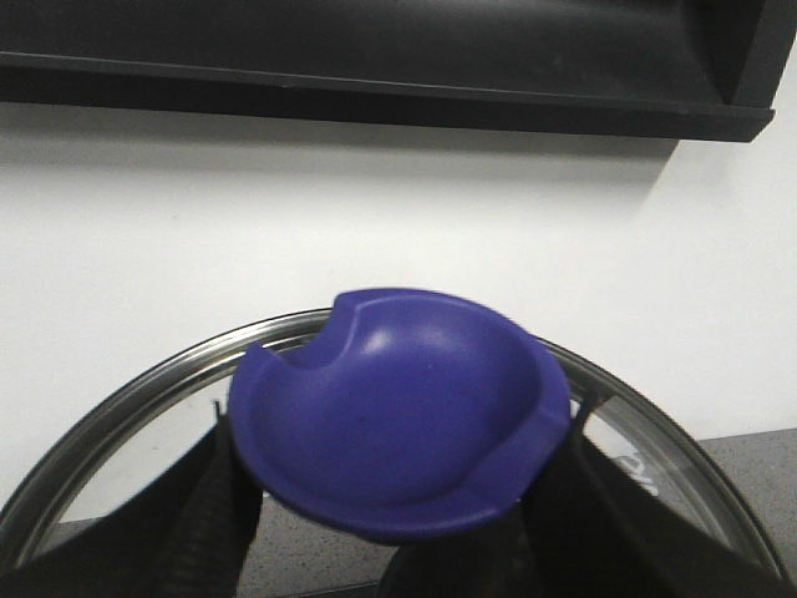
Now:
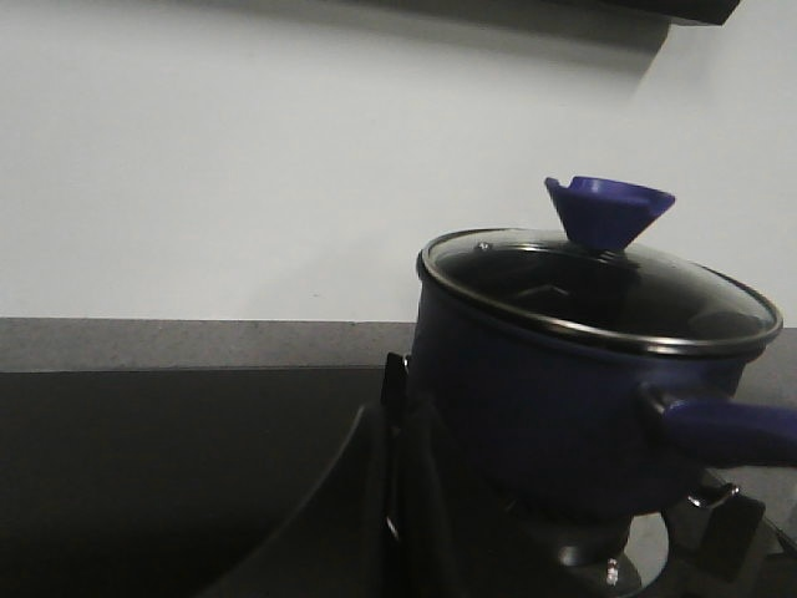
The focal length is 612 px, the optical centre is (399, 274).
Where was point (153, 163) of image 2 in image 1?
[64, 355]
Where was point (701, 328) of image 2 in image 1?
out of view
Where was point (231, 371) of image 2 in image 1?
out of view
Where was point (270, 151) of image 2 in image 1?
[210, 322]
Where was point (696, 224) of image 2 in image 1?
[718, 338]
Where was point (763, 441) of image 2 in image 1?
out of view
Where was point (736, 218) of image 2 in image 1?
[763, 326]
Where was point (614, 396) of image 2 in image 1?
out of view
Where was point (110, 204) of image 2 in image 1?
[15, 406]
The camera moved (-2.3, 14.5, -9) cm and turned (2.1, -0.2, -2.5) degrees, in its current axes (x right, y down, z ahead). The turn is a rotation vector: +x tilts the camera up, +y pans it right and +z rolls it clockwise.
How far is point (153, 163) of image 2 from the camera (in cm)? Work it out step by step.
Match in image 1: (64, 355)
Lens distortion: small
Without the rotation = (64, 355) rotated by (-2.1, 0.2, 2.5) degrees = (61, 363)
Parallax in y = 363 - 163 = 200 px
Pixels from centre = 363 - 274 = 89 px
Depth = (focal length * move down - pixels from centre * move ahead) / parallax = (612 * 14.5 - 89 * (-9)) / 200 = (8874 - (-801)) / 200 = 9675 / 200 = 48.4 cm
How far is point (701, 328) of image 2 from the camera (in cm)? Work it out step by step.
Match in image 1: out of view, so can't triangulate
Estimated depth: about 25.1 cm
